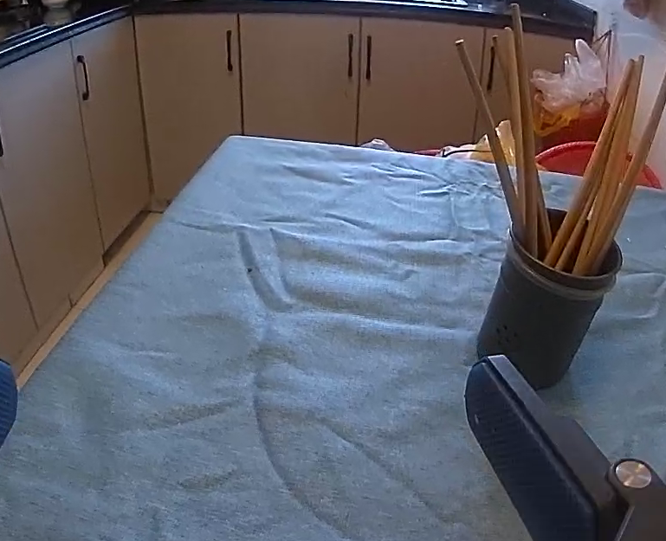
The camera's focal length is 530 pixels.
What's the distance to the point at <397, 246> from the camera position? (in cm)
The estimated depth of the point at <397, 246> from the camera is 49.4 cm.
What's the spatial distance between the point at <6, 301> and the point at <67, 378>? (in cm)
The vector from the point at <6, 301> to the point at <67, 378> has a length of 97.6 cm.
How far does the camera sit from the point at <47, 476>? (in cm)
The point at <47, 476> is at a depth of 26.2 cm.
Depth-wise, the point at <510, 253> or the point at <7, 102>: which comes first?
When the point at <510, 253> and the point at <7, 102> are compared by distance to the camera, the closer is the point at <510, 253>.
